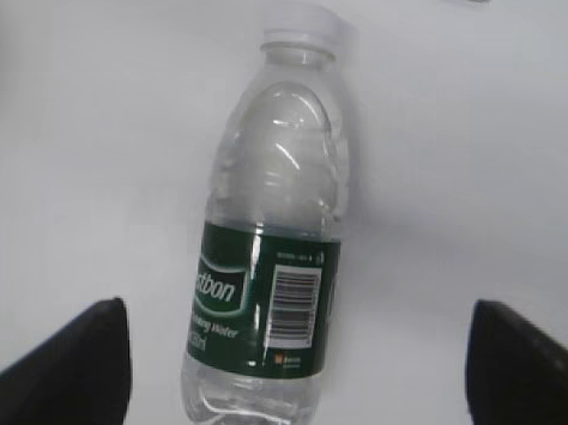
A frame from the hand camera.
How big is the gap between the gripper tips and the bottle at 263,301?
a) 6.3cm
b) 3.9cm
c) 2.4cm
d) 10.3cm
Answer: d
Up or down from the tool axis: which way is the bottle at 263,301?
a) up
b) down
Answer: b
